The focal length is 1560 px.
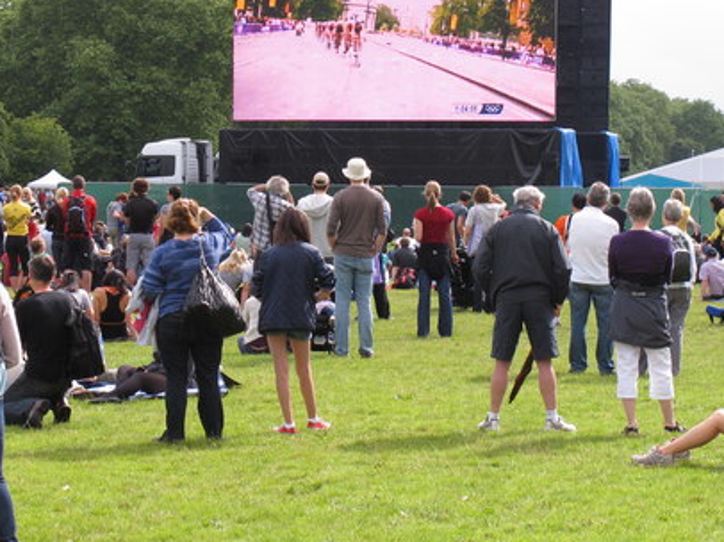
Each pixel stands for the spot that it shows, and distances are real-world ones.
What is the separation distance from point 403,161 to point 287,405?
23.1 meters

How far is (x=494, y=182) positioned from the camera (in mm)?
33584

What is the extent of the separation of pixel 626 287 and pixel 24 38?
196 feet

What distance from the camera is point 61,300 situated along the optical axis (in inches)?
453

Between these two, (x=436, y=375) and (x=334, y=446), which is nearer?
(x=334, y=446)

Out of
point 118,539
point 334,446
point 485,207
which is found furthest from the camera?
point 485,207

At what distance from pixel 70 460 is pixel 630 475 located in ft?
12.0

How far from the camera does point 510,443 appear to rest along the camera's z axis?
35.2 feet

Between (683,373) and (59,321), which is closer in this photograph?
(59,321)

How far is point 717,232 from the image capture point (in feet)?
81.4

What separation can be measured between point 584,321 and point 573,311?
176 mm

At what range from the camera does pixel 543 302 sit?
1097 centimetres

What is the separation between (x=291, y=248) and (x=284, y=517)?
3072 mm

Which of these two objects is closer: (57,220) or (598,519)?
(598,519)

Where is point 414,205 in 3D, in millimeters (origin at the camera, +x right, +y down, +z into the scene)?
(1082, -1339, 32069)

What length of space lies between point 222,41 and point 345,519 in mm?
56811

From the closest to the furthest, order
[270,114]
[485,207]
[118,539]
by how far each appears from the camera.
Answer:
1. [118,539]
2. [485,207]
3. [270,114]

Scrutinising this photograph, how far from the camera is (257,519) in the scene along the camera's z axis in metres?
8.38

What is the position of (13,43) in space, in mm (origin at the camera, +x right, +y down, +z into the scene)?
(-15573, -10155, 69472)

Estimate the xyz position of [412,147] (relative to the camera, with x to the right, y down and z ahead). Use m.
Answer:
(1.11, -2.70, 33.91)

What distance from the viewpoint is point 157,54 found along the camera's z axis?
63463 millimetres

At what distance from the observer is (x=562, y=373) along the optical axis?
15.1 metres

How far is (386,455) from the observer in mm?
10315
